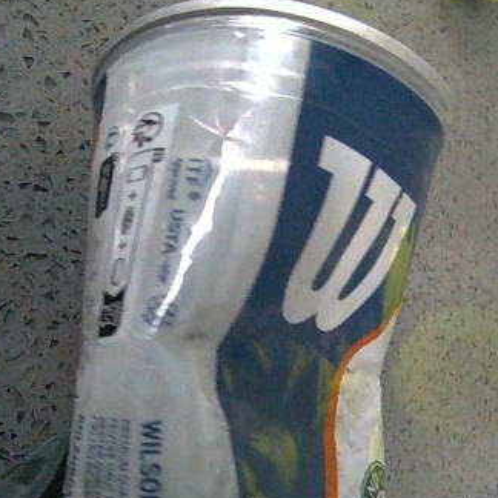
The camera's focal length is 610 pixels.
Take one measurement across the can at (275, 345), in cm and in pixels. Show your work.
Real size ≈ 4.7 cm
Endpoints: (85, 332), (382, 353)
Size in the image = √((382 - 85)² + (353 - 332)²) = 298 px
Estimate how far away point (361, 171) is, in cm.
8.9
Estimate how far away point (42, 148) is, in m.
0.136
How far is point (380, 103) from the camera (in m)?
0.090
